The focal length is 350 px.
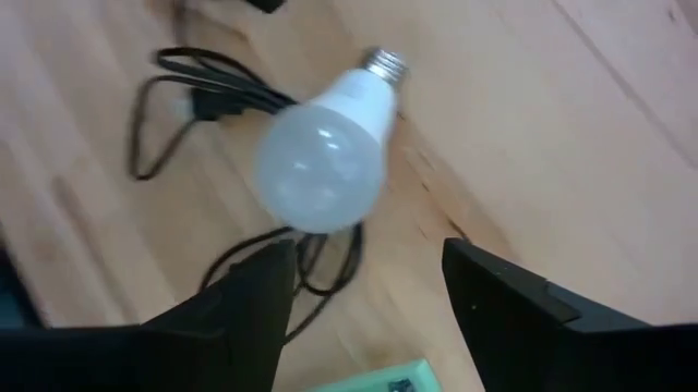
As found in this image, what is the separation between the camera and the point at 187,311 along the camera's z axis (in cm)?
6.2

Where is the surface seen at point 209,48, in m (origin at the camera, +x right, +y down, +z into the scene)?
(-0.086, -0.091, 0.219)

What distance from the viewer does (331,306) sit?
0.667ft

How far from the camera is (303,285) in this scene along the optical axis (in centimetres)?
20.5

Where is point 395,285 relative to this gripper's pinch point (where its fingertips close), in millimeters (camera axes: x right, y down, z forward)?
(15, 32, 84)

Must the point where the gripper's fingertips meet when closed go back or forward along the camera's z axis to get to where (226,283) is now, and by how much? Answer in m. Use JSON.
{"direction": "back", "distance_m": 0.035}

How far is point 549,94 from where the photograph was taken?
0.171 m

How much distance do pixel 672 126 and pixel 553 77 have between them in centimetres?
5.5

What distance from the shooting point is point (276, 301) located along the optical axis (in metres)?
0.084

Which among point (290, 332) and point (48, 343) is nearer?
point (48, 343)

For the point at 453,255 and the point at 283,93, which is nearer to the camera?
the point at 453,255

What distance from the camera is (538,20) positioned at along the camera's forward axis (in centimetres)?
17.1

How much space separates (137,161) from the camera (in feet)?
0.774

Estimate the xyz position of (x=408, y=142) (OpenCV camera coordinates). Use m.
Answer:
(0.032, -0.028, 0.189)

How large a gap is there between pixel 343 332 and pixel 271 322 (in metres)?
0.132

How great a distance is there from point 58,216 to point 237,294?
10.45 inches

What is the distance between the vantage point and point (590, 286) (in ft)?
0.553

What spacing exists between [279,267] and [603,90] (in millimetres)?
172

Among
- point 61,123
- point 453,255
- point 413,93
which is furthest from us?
point 61,123

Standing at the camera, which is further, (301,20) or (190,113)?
(190,113)

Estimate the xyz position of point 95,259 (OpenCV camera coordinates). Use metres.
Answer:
(-0.178, 0.046, 0.248)

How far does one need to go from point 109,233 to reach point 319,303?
15.8 centimetres

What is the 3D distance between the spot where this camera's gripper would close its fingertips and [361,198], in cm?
3.9

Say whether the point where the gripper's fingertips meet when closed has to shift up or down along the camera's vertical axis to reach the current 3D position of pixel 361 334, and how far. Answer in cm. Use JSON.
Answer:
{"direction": "down", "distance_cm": 6.1}

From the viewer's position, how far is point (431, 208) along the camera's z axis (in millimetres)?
187

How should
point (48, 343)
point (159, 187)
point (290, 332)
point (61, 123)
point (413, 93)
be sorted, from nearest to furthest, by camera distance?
point (48, 343), point (413, 93), point (290, 332), point (159, 187), point (61, 123)

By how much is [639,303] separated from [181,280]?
25.3cm
